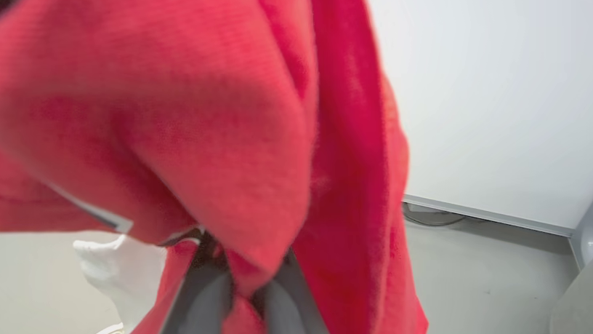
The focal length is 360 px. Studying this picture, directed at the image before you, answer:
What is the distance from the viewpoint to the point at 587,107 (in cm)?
57.6

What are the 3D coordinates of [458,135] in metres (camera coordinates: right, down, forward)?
(0.280, -0.053, 0.663)

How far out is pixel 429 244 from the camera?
757mm

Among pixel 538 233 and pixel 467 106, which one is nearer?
pixel 467 106

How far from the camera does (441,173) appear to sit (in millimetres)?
711

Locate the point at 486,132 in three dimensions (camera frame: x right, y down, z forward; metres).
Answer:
(0.317, -0.057, 0.644)

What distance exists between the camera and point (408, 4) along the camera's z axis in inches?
22.81

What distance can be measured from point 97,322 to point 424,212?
2.304ft

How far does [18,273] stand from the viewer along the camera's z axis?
0.64 meters

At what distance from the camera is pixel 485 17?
0.56 metres

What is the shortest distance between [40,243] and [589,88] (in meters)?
1.04

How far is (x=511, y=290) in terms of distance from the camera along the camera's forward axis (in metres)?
0.66

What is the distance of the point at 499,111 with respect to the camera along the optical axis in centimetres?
62.1

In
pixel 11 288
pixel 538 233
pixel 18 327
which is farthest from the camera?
pixel 538 233

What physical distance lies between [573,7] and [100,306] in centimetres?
86.3

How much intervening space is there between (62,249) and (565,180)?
0.97 m

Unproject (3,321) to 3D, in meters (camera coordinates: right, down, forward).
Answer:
(-0.532, 0.280, 0.554)

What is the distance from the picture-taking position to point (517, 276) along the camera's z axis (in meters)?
0.69

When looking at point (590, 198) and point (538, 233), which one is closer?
point (590, 198)

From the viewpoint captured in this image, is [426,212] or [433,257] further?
[426,212]

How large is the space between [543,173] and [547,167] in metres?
0.01

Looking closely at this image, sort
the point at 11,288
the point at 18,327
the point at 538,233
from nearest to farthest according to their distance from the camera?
the point at 18,327
the point at 11,288
the point at 538,233

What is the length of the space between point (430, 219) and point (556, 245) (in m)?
0.24
